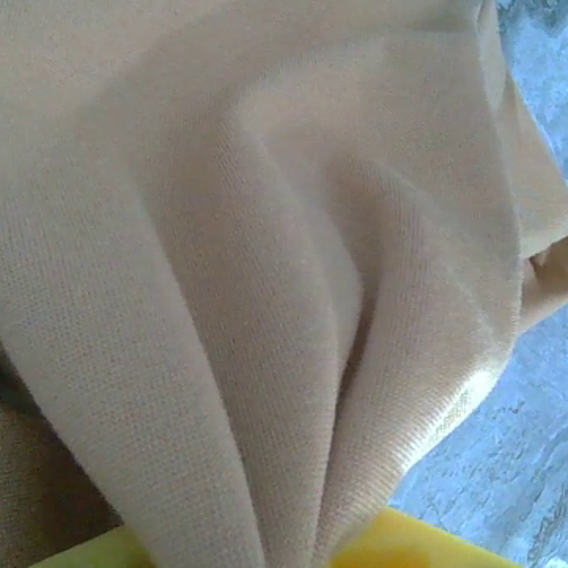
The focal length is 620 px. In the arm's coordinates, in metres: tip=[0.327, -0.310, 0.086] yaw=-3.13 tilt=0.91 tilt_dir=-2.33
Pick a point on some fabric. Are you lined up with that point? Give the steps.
Fabric: at (173, 211)
Going straight down, the gripper lands at: (78, 466)
Error right in the picture ~ -0.023 m (measured in the arm's xy plane; from this camera angle, the point appears right of the landing spot)
Error up in the picture ~ 0.042 m
Picture right, in the arm's axes = (cos(yaw), sin(yaw)) = (cos(-3.13), sin(-3.13)) = (-1.000, -0.012)
Picture up, in the arm's axes = (-sin(yaw), cos(yaw)) = (0.012, -1.000)
Move = error right * picture right + error up * picture up = -0.023 * (-1.000, -0.012) + 0.042 * (0.012, -1.000) = (0.024, -0.042) m
New position = tip + move = (0.327, -0.310) + (0.024, -0.042) = (0.351, -0.352) m
Length of the move = sqrt(0.024**2 + (-0.042)**2) = 0.048 m
Lined up (within 0.02 m)? 0.048 >= 0.02, so no
